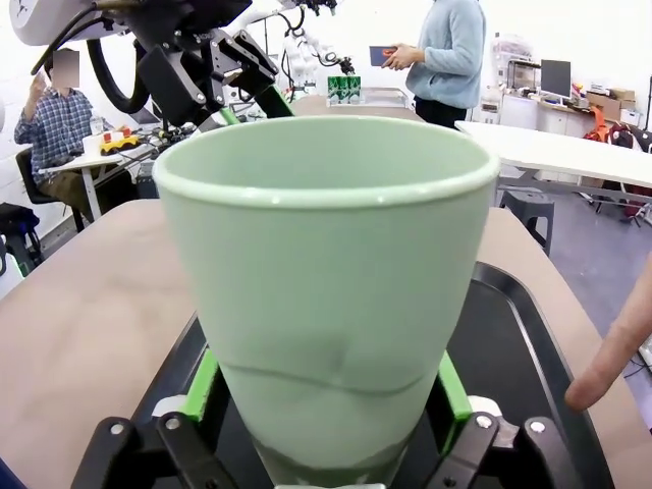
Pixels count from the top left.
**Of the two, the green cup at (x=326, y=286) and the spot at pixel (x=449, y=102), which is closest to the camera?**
green cup at (x=326, y=286)

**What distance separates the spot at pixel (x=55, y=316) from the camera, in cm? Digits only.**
28.1

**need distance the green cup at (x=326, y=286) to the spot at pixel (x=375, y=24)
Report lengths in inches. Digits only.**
157.8

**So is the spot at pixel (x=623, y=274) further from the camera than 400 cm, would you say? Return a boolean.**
False

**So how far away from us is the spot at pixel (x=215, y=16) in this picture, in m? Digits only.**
0.233

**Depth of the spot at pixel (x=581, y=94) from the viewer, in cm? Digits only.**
294.0

